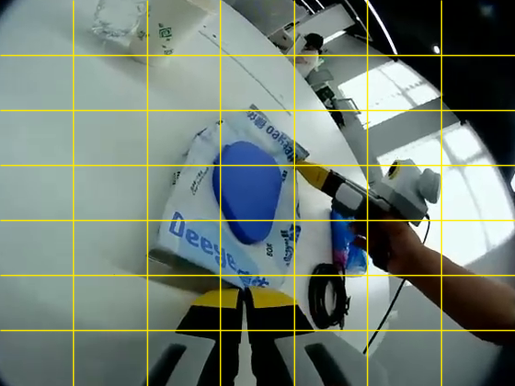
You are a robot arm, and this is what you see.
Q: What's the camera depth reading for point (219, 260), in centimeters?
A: 11.5 cm
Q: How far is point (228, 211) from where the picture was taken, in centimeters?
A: 14.1 cm
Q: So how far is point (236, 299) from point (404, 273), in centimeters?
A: 22.9 cm
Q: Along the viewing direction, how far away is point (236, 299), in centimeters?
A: 8.9 cm
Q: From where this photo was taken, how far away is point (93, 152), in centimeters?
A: 9.0 cm
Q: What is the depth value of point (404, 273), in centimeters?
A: 18.4 cm
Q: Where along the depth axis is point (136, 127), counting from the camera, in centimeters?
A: 11.8 cm
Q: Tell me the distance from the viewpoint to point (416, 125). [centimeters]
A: 199.2 cm
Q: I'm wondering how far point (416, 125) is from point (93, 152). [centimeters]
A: 322.0 cm
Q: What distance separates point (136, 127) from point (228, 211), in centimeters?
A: 9.4 cm
